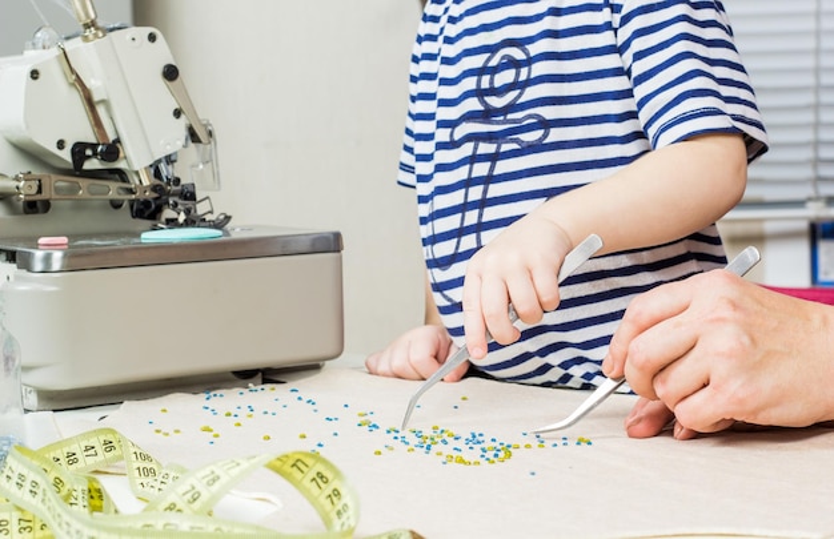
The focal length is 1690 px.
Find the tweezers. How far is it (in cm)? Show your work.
Position in the image: (617, 382)
Opposite edges: (534, 433), (758, 252)
Apparent size = √((758 − 534)² + (433 − 252)²) = 288 px
Real size ≈ 14.0 cm
Depth = focal length × real size / apparent size = 1690 × 14.0 / 288 = 82.2 cm
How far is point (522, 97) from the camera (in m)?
0.977
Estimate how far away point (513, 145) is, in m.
0.977
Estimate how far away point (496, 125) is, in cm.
98.7
